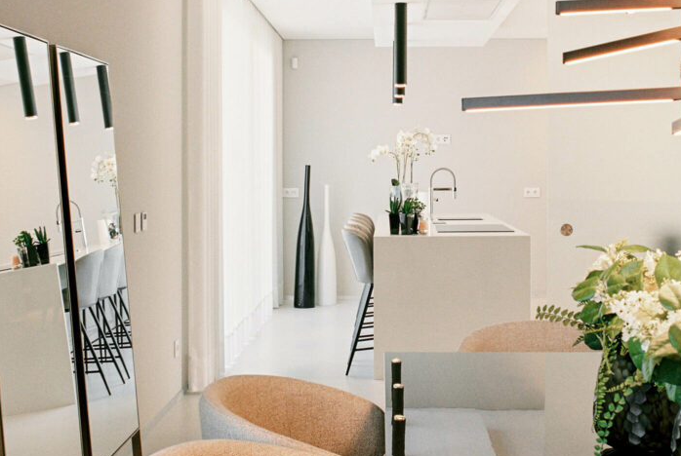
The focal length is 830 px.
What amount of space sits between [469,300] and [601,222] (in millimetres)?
1030

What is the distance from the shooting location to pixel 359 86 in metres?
8.47

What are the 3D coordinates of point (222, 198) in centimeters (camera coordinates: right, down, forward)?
(-77, -20, 550)

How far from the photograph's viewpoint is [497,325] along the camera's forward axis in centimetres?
295

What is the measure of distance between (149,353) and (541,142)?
5.40 m

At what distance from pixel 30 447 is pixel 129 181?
1.55m

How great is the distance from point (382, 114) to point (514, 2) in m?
3.56

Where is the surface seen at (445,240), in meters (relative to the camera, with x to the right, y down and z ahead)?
(0.62, 0.07, 4.85)

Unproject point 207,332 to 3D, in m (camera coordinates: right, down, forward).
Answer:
(-0.80, 0.63, 5.02)

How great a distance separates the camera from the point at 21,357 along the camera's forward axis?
2546 mm

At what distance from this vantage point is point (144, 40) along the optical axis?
13.7 feet

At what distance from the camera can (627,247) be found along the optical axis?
162 cm

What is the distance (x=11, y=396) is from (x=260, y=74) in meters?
5.22

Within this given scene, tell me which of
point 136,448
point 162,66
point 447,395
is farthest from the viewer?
point 162,66

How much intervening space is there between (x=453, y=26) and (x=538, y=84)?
2.63m

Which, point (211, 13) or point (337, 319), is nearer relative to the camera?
point (211, 13)

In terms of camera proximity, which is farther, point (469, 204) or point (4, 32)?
point (469, 204)

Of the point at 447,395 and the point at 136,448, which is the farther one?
the point at 136,448

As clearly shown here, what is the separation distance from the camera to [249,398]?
88.2 inches

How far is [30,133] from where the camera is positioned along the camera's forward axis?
2707 mm

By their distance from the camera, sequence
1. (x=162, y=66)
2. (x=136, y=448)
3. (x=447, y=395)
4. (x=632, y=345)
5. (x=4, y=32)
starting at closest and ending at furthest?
(x=632, y=345)
(x=447, y=395)
(x=4, y=32)
(x=136, y=448)
(x=162, y=66)

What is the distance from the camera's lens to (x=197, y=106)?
193 inches

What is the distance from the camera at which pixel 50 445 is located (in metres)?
2.70
